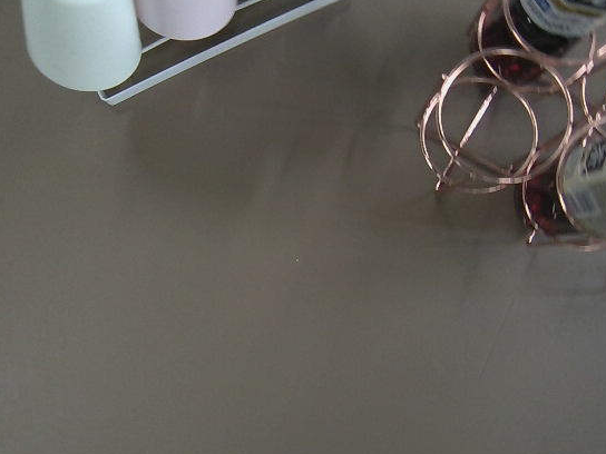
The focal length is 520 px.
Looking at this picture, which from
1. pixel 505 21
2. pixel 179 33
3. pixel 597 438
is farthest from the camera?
pixel 597 438

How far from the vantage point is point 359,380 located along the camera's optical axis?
43.8cm

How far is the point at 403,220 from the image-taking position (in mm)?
453

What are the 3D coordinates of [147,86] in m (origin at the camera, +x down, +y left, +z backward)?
(-0.122, 0.134, -0.455)

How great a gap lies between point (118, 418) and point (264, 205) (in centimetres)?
21.4

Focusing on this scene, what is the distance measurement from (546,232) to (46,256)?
424 mm

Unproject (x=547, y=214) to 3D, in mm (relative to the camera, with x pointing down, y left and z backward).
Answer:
(-11, -203, -426)

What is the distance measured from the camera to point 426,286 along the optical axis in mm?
448

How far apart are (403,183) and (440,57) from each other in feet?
0.40

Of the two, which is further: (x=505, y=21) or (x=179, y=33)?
(x=505, y=21)

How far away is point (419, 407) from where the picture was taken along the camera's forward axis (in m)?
0.44

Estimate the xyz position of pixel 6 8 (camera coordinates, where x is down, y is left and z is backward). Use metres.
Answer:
(-0.189, 0.256, -0.458)

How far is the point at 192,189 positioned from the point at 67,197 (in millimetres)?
104

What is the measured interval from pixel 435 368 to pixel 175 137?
0.984ft

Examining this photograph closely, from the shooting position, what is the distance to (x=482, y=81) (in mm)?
467

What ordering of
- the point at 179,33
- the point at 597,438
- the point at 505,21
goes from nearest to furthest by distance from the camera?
the point at 179,33 → the point at 505,21 → the point at 597,438

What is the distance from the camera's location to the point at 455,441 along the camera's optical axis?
435mm

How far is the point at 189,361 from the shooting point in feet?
1.42

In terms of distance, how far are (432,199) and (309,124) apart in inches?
5.04

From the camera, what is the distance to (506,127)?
18.35 inches

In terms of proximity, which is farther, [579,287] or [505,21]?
[579,287]

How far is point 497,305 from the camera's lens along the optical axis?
449 mm

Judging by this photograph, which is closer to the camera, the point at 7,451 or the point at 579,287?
the point at 7,451
